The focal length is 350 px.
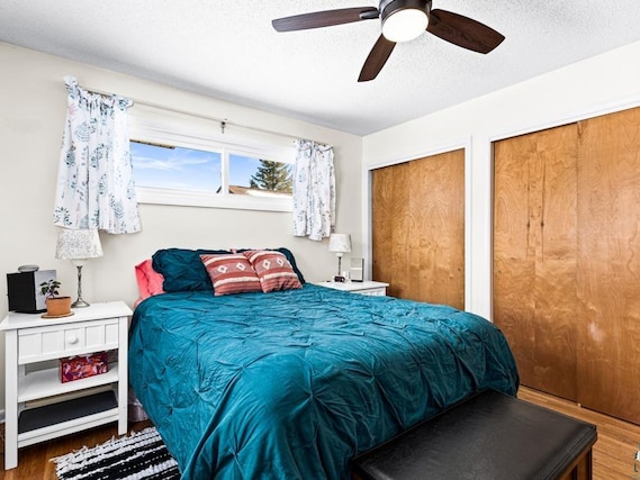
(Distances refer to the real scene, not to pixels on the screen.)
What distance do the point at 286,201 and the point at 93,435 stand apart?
95.5 inches

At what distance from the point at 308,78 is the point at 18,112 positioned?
2.02 meters

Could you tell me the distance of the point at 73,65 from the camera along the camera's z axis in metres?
2.43

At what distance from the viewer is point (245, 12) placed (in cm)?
198

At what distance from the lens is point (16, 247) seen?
2212 mm

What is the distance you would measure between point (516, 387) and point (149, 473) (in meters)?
1.95

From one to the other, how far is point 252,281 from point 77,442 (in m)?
1.42

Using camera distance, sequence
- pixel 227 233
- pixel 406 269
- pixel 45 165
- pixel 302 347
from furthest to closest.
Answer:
pixel 406 269, pixel 227 233, pixel 45 165, pixel 302 347

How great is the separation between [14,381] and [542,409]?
2.52 metres

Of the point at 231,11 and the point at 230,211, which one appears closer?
the point at 231,11

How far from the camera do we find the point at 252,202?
3339 mm

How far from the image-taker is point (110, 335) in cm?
205

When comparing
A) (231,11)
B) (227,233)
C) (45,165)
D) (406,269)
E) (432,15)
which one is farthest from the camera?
(406,269)

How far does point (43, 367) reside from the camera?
225cm

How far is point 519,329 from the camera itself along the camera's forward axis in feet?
9.67

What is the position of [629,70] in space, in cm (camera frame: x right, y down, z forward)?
(201, -110, 238)

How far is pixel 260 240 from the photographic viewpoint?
11.2 ft

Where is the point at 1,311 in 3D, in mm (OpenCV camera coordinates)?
(-2041, 461, 2164)

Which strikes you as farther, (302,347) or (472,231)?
(472,231)

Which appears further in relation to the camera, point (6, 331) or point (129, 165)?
point (129, 165)

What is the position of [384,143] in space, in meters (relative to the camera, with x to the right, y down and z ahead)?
(0.72, -1.10, 4.04)

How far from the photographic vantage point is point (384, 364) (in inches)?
51.6

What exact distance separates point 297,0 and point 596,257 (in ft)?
8.37
